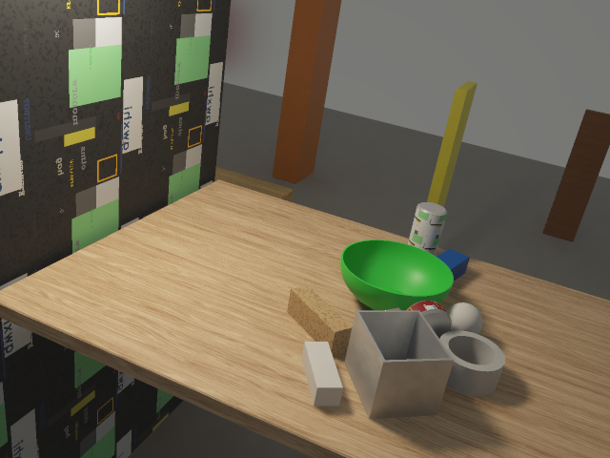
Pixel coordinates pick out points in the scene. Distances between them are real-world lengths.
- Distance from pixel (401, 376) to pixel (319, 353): 5.6 in
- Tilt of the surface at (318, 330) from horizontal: 90 degrees
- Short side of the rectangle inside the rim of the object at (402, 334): 3.9 in
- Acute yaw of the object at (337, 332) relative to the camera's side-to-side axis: 58 degrees
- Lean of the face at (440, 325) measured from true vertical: 0 degrees
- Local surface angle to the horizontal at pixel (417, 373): 90 degrees
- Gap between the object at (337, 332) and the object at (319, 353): 0.4 in
